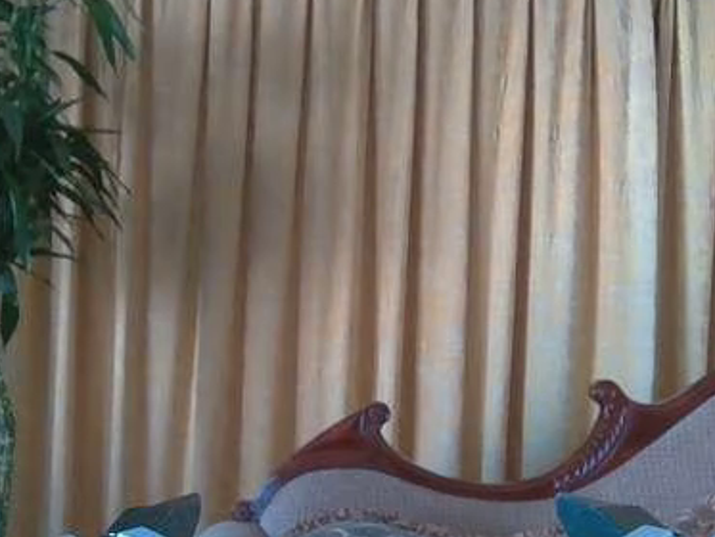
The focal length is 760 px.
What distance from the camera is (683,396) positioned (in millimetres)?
1824

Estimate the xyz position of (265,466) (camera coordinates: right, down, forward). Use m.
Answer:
(-0.292, 0.632, 2.349)

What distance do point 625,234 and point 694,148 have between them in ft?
1.180

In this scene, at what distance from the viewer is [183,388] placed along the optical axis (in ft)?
7.920

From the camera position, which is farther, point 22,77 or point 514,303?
point 514,303

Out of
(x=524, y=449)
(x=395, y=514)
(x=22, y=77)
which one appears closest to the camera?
(x=395, y=514)

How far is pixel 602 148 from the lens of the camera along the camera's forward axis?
2.398 meters

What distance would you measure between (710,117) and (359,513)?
1.689 meters

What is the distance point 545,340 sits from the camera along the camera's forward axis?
234.8 centimetres

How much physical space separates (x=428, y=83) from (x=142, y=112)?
36.29 inches

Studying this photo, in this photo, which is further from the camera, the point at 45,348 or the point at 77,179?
the point at 45,348

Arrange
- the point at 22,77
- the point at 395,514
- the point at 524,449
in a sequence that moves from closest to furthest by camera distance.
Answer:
the point at 395,514, the point at 22,77, the point at 524,449

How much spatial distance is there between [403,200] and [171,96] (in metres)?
0.821

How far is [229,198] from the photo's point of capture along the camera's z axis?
2.447m

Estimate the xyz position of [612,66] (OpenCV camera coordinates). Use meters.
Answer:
(0.792, -0.624, 2.417)

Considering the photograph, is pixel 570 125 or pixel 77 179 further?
pixel 570 125

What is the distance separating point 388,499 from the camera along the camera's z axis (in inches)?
67.88

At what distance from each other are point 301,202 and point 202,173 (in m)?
0.336

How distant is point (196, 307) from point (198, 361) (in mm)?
174

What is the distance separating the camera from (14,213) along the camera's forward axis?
167.7 cm

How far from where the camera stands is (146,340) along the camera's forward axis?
2417mm

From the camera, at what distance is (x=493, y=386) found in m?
2.347

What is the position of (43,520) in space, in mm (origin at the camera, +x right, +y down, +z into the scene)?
(-1017, 815, 2350)
